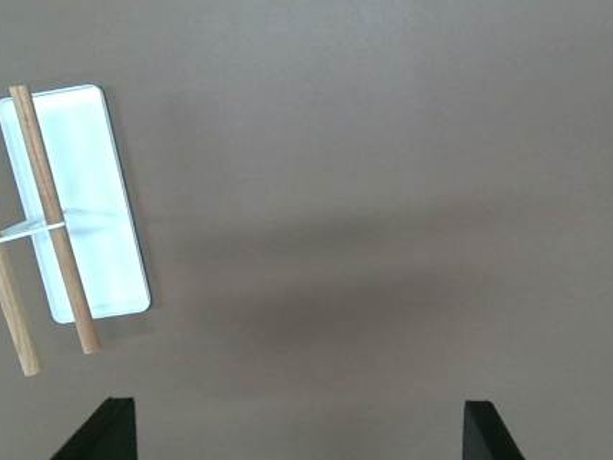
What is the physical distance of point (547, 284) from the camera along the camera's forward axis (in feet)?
1.921

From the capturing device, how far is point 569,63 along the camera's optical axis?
1.737ft

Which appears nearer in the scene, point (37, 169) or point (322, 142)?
point (37, 169)

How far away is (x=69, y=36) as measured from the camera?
0.549 m

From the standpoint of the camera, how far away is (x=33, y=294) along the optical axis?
617 millimetres

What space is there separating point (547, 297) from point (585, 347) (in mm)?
75

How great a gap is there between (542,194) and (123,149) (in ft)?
1.422

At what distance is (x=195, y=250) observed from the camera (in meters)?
0.595

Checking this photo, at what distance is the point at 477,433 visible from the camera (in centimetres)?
13.3

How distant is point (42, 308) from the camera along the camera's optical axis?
24.42 inches

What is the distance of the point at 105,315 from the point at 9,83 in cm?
25.7

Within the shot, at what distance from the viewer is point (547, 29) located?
0.523 m

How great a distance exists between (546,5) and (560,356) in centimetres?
37.3

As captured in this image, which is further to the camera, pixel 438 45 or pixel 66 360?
pixel 66 360

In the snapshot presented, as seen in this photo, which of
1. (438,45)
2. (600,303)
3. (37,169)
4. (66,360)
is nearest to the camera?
(37,169)

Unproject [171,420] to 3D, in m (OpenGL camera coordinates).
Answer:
(-0.152, -0.214, -0.646)

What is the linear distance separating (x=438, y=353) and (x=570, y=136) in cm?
26.9

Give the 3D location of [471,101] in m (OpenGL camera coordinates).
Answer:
(0.167, 0.130, -0.543)

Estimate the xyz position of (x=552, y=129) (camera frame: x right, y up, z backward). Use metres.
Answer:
(0.250, 0.102, -0.546)

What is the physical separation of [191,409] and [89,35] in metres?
0.412

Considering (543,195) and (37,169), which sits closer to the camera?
(37,169)

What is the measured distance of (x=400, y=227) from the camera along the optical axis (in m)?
0.578

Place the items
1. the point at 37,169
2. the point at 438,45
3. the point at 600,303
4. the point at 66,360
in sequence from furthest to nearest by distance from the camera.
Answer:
the point at 66,360 > the point at 600,303 > the point at 438,45 > the point at 37,169
